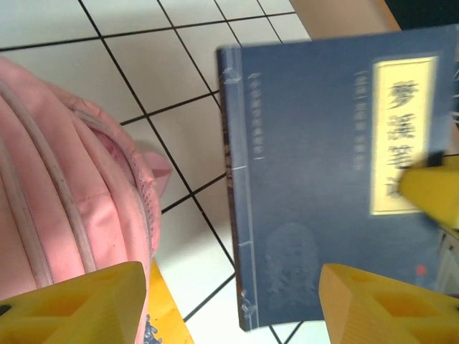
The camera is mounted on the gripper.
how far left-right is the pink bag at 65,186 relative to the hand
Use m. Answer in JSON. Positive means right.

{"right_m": -0.102}

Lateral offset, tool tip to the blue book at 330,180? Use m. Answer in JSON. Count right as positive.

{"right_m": 0.060}

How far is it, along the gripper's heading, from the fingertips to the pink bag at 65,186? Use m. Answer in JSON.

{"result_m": 0.082}

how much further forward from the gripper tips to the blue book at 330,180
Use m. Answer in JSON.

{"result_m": 0.083}

